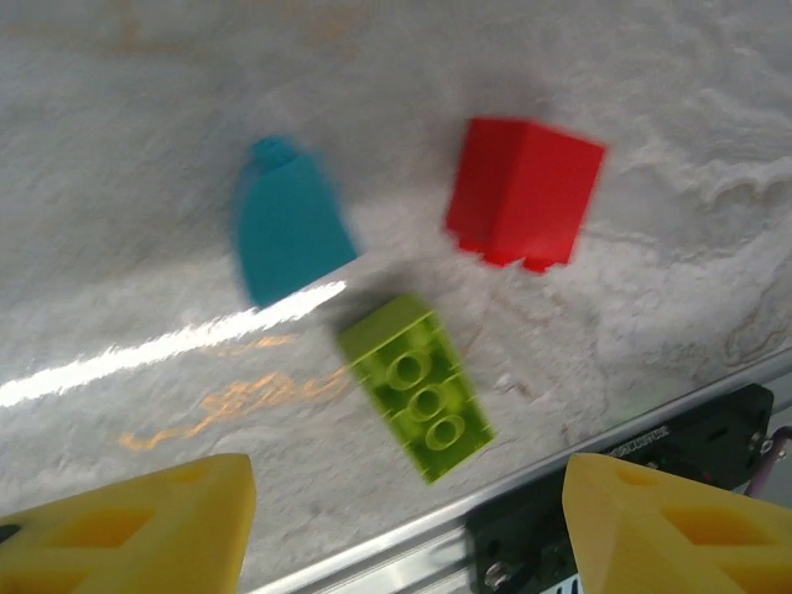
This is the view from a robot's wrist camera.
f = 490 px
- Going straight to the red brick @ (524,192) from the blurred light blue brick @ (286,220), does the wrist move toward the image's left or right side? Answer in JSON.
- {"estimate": "right"}
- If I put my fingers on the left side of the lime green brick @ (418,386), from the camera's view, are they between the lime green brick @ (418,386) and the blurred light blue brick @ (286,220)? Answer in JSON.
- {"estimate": "yes"}
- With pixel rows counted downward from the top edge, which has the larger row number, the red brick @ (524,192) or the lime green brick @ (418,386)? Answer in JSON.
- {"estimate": "the lime green brick"}
